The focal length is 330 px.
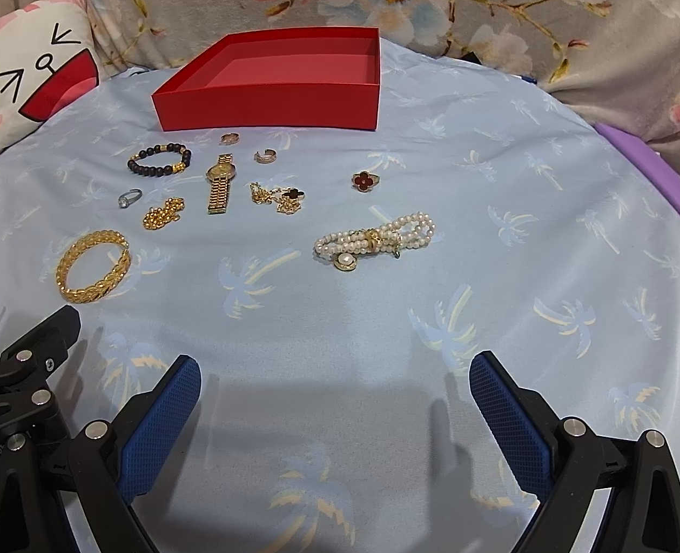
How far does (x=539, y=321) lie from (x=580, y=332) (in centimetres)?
3.1

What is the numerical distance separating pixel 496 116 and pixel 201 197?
0.36 meters

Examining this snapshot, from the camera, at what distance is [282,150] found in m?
0.28

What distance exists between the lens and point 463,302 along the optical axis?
0.17 m

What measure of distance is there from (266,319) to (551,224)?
22.1 centimetres

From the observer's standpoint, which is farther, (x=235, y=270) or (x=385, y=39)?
(x=385, y=39)

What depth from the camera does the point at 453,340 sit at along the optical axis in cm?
15.3

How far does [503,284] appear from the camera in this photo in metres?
0.18

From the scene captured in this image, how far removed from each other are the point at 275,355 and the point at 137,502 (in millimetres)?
92

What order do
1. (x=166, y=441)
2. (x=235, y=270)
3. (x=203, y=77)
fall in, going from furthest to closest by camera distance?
1. (x=203, y=77)
2. (x=235, y=270)
3. (x=166, y=441)

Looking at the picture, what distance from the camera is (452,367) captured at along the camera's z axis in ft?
0.47

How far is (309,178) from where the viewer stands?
0.24 metres

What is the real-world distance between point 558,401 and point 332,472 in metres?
0.11

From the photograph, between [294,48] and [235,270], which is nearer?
[235,270]

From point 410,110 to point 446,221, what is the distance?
20.5 centimetres

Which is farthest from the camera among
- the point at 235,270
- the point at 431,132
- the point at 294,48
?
the point at 294,48

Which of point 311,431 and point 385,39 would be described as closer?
point 311,431

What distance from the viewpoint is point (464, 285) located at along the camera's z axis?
0.18 m

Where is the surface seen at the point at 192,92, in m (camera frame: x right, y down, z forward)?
(-0.148, -0.183, 0.275)

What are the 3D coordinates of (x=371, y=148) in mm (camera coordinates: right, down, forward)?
(29, -113, 281)

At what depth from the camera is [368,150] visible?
0.916ft

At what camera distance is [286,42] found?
42.4 cm

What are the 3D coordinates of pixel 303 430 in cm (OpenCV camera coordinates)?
(-1.4, 6.1, 12.2)
